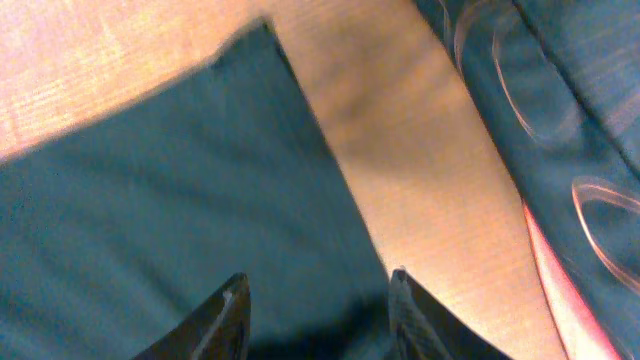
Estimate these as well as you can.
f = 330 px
[INFO] axial distance tip to the fabric located at (543, 53) (cm): 11.9
[INFO] Own-frame vertical gripper shift toward the fabric located at (543, 53): up
[INFO] lateral move to align with the fabric located at (543, 53) (cm; count right as positive): 12.4
